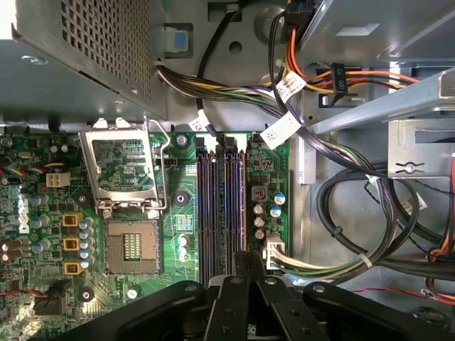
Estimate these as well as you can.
Dragging the mouse pointer from the white connector to the empty CPU socket in this image, which way would it move, left or right?
left
Suppose a light puff of air blows the white connector slightly toward the camera's left. Do the white connector and the empty CPU socket end up closer together or further apart?
closer together
